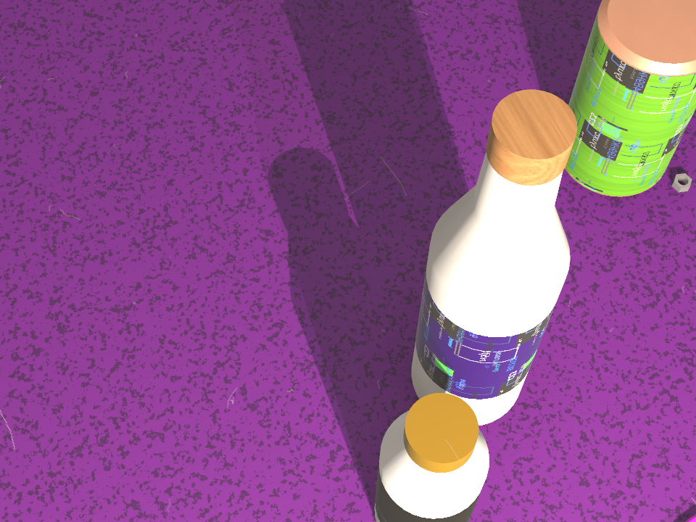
What's the camera's distance to the nut near (684, 179)? A rough figure will do. 636mm
Estimate depth: the bottle near (497, 262). A rough figure will do. 425mm
In this image, which is closer: point (475, 343) or point (448, 162)? point (475, 343)
From the camera's point of view, is point (266, 32) or point (410, 351) farther away? point (266, 32)
